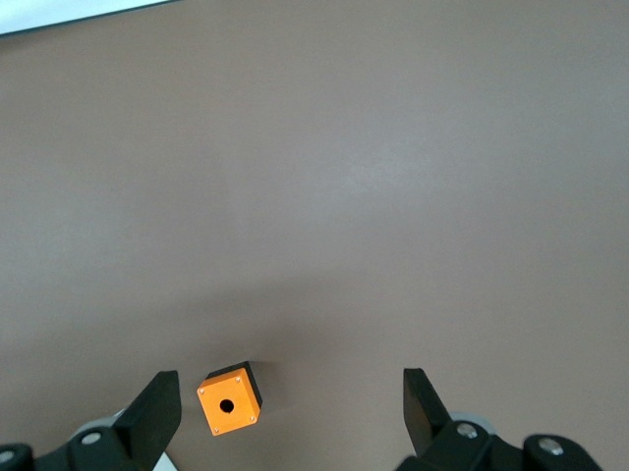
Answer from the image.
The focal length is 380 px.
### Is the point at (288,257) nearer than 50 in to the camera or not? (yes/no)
Yes

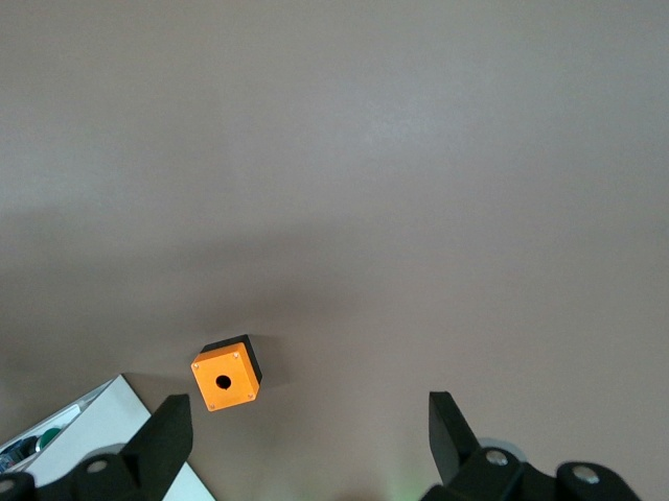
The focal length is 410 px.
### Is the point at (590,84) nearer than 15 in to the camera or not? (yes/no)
No

